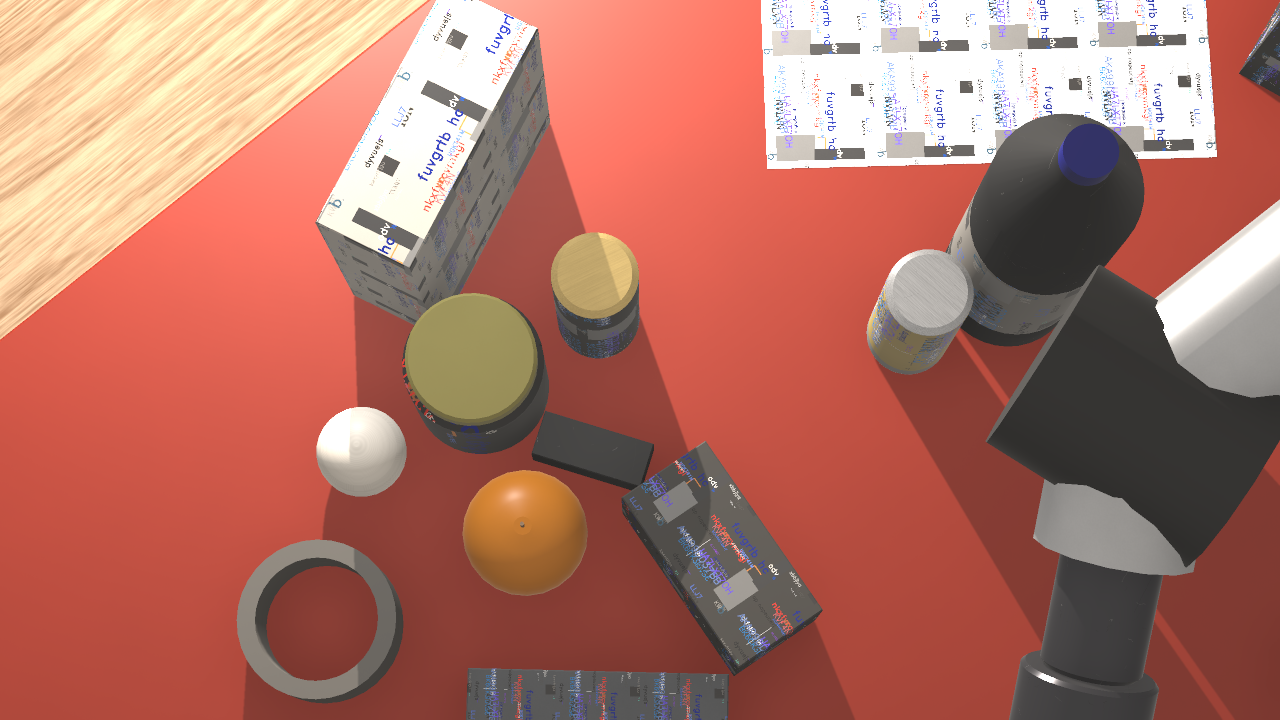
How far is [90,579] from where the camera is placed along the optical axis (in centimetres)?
158.1

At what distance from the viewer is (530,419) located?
1554mm

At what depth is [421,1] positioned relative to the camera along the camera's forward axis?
92.27 inches

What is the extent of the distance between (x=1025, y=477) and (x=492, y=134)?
0.415 meters

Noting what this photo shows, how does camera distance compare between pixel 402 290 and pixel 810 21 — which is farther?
pixel 810 21

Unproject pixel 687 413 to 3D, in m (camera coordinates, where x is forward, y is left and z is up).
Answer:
(1.601, -0.031, -0.035)

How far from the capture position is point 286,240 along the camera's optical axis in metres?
1.623

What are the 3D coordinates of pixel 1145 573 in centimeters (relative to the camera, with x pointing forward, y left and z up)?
(119.7, -24.5, -10.3)

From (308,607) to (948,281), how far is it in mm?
456

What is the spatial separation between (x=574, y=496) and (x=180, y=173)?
898 mm

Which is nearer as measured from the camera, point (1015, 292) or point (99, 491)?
point (1015, 292)

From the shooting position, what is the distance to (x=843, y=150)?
1.634 meters

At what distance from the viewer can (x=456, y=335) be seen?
1499 millimetres

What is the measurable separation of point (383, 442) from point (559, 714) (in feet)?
0.661

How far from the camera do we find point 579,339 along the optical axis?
1.553 metres

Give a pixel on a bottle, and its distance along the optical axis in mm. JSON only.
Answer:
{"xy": [1045, 224], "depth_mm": 1360}

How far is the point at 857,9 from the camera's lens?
5.421ft

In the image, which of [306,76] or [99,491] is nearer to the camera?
[99,491]
